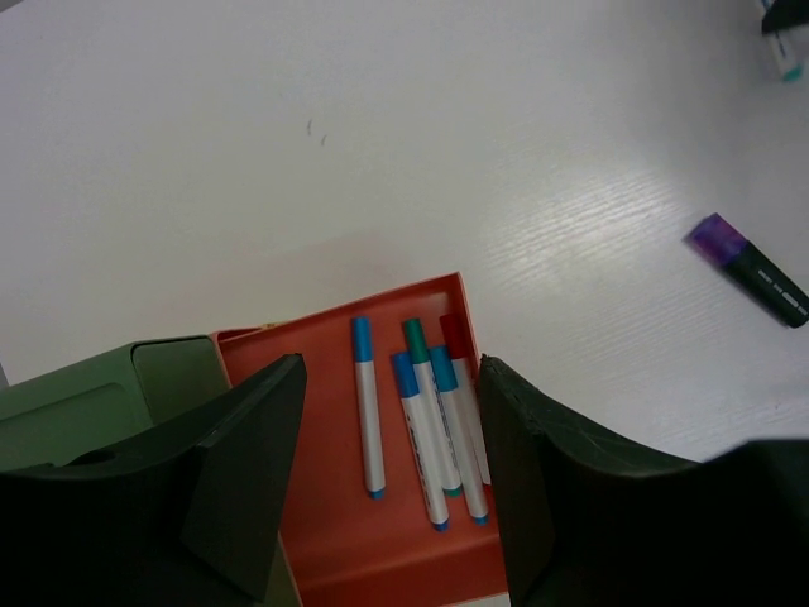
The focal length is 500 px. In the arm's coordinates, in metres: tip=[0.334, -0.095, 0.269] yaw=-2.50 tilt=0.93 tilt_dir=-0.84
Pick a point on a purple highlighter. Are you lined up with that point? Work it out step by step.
Purple highlighter: pixel (714, 237)
Going straight down, the gripper lands at: (429, 347)
Error right in the image ≈ 0.211 m
Error up in the image ≈ 0.080 m
Image right, in the arm's axes = (cos(yaw), sin(yaw)) = (cos(-2.50), sin(-2.50)) = (-0.801, -0.598)
Image up, in the arm's axes = (-sin(yaw), cos(yaw)) = (0.598, -0.801)
Move = error right · image right + error up · image up = 0.211 · (-0.801, -0.598) + 0.080 · (0.598, -0.801) = (-0.121, -0.190) m
New position = tip + move = (0.334, -0.095) + (-0.121, -0.190) = (0.213, -0.285) m
Distance to move = √((-0.121)² + (-0.190)²) = 0.225 m
Lined up (within 0.02 m)? 0.225 ≥ 0.02, so no
